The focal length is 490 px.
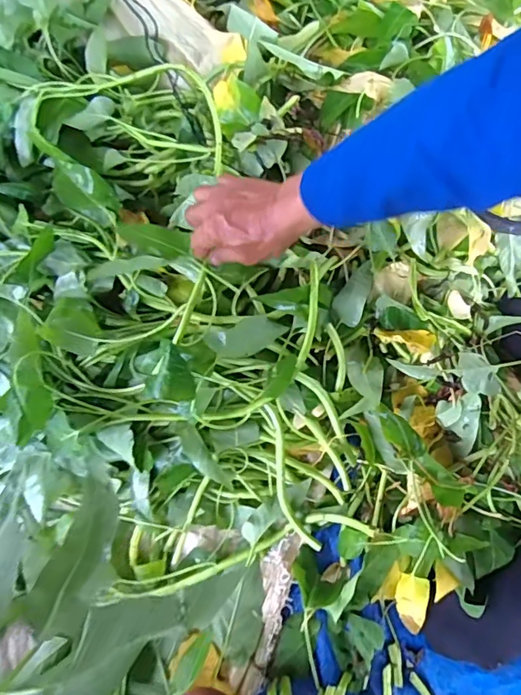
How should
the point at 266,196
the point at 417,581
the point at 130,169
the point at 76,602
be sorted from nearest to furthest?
the point at 76,602 → the point at 266,196 → the point at 417,581 → the point at 130,169

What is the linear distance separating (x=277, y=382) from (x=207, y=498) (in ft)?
0.637

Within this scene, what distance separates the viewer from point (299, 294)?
64.1cm

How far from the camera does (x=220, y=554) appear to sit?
0.709m

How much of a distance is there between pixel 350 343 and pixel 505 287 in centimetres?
26.9

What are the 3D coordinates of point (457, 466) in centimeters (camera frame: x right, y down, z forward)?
(26.6, 15.6, 62.9)

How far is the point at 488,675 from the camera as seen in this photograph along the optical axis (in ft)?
1.981

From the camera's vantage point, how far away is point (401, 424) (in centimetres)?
63.3

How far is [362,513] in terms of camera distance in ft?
2.204

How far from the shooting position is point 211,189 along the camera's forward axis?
57.2 cm

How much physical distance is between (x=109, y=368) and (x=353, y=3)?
0.674 m

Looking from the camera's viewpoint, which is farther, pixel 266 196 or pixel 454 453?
pixel 454 453

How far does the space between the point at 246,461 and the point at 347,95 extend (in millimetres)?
539

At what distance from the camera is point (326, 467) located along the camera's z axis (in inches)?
27.43

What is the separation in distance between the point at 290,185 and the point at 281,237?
0.055m

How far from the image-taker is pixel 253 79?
2.330 ft

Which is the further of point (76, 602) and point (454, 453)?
point (454, 453)

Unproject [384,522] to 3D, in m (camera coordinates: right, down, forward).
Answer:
(0.174, 0.232, 0.661)

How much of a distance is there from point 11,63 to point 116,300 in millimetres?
364

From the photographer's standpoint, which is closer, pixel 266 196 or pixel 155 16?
pixel 266 196

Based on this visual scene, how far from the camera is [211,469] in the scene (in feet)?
2.132

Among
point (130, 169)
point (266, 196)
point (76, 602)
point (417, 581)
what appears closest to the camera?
point (76, 602)

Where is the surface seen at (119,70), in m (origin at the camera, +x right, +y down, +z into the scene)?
(-0.217, -0.449, 0.807)
